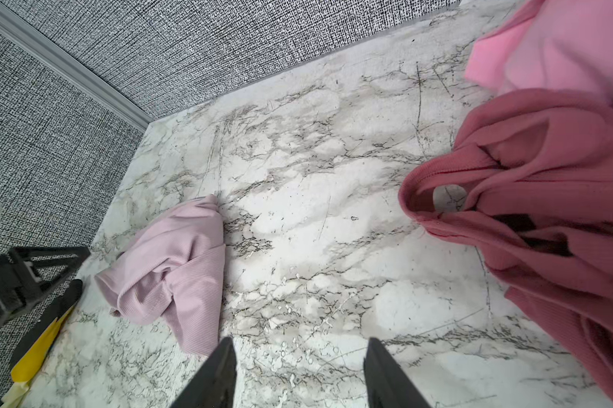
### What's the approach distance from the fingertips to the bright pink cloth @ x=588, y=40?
around 11.6 centimetres

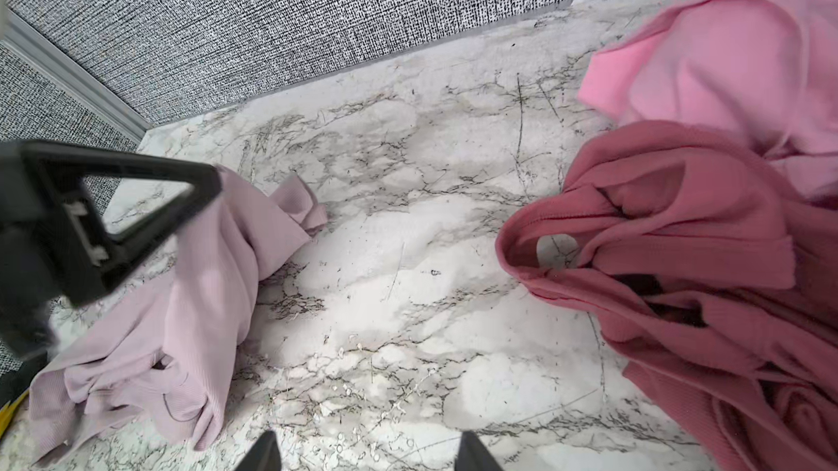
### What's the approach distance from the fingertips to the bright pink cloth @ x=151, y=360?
around 23.3 centimetres

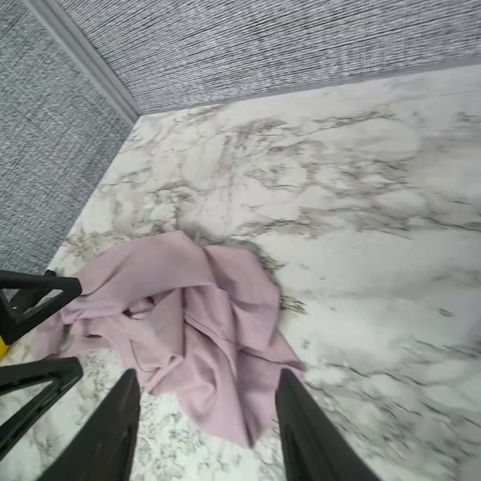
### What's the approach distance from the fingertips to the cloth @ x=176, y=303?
around 18.0 centimetres

